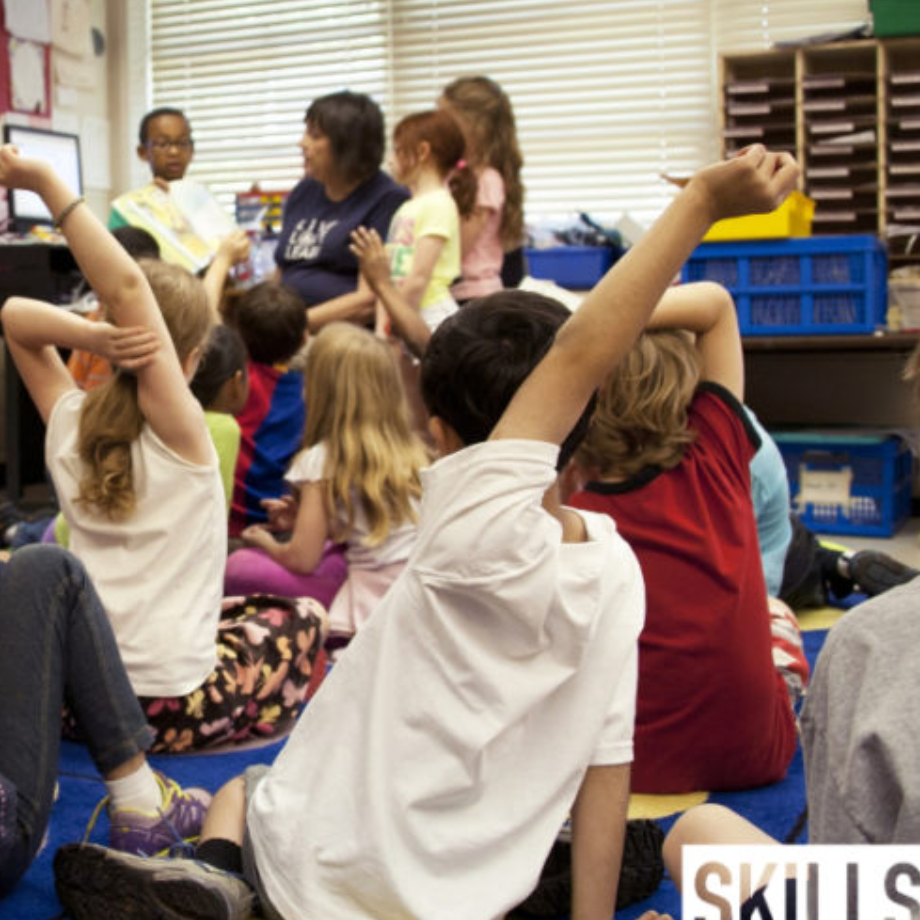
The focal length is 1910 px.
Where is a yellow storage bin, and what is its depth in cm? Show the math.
Position in the image: (766, 224)
Opposite edges: (706, 237), (815, 207)
Size in the image = √((815 − 706)² + (237 − 207)²) = 113 px
Physical size ≈ 22.3 cm
Distance = focal length × physical size ÷ size in the image = 1910 × 22.3 ÷ 113 = 376.9 cm
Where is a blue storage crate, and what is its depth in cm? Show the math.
Position in the image: (800, 283)
Opposite edges: (683, 271), (885, 290)
Size in the image = √((885 − 683)² + (290 − 271)²) = 203 px
Physical size ≈ 39.2 cm
Distance = focal length × physical size ÷ size in the image = 1910 × 39.2 ÷ 203 = 368.8 cm
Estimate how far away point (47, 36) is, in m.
4.61
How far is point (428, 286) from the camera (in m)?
3.19
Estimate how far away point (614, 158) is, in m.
4.40
